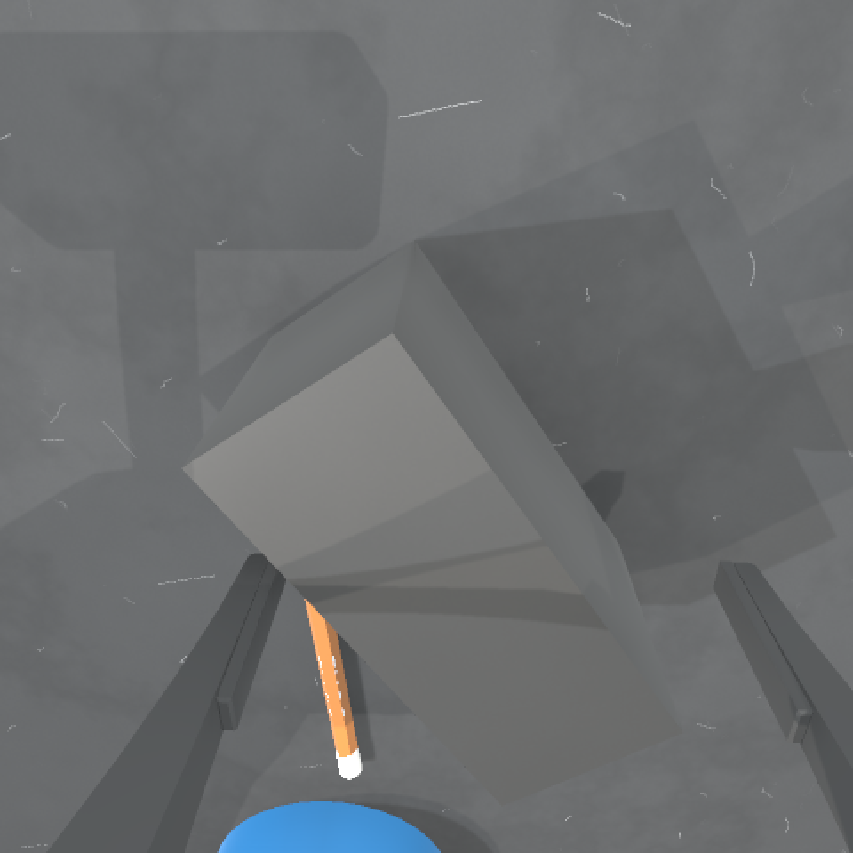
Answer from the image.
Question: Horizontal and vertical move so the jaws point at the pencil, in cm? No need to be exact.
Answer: 5 centimetres to the left and 9 centimetres down to line up with the pencil.

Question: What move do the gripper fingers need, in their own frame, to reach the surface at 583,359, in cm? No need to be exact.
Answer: The move is 2 centimetres to the right, 2 centimetres up and 6 centimetres forward.

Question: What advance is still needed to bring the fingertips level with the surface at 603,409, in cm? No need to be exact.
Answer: About 6 centimetres along the axis.

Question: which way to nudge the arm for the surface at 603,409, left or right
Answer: I'm going with right.

